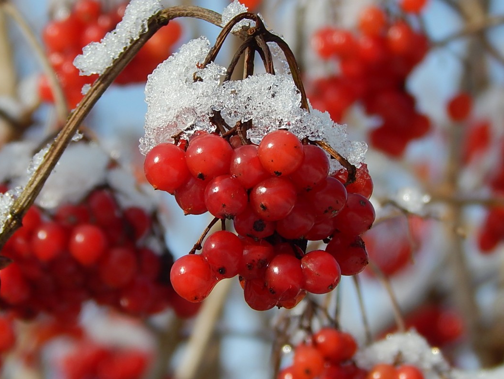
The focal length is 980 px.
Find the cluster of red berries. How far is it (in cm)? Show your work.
Position in the image: (266, 216)
Opposite edges: (144, 170), (366, 253)
Apparent span = sqrt((366 - 144)^2 + (253 - 170)^2) = 237 px
Physical span: about 4.5 cm
Distance = focal length * physical span / apparent span = 980 * 4.5 / 237 = 18.6 cm
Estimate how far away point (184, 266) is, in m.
0.190
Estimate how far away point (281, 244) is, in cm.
19.3
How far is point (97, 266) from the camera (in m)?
0.264
